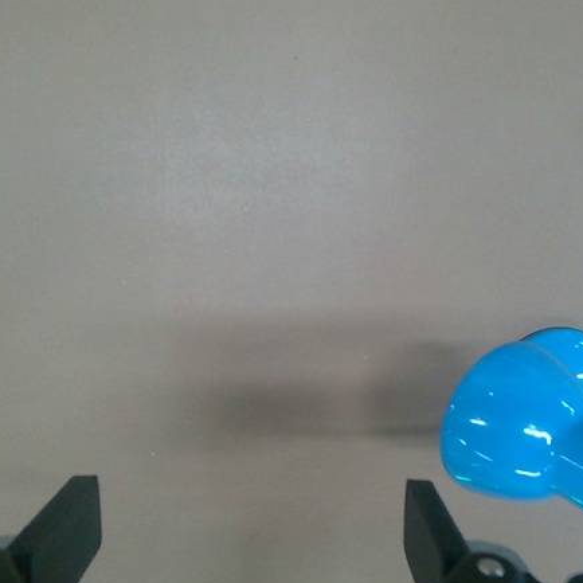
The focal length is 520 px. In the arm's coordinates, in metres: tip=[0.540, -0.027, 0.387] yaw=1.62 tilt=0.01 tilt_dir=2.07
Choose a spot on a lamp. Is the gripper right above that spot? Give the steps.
Lamp: at (525, 433)
Going straight down, the gripper lands at: (274, 317)
Offset right in the image ~ 0.159 m
Offset up in the image ~ -0.042 m
Image right, in the arm's axes = (cos(yaw), sin(yaw)) = (cos(1.62), sin(1.62)) = (-0.049, 0.999)
Image up, in the arm's axes = (-sin(yaw), cos(yaw)) = (-0.999, -0.049)
Move = offset right * image right + offset up * image up = 0.159 * (-0.049, 0.999) + (-0.042) * (-0.999, -0.049) = (0.034, 0.161) m
Goal = tip + move = (0.540, -0.027) + (0.034, 0.161) = (0.574, 0.134) m
Distance to move = sqrt(0.034**2 + 0.161**2) = 0.165 m
Lined up (within 0.02 m)? 0.165 >= 0.02, so no
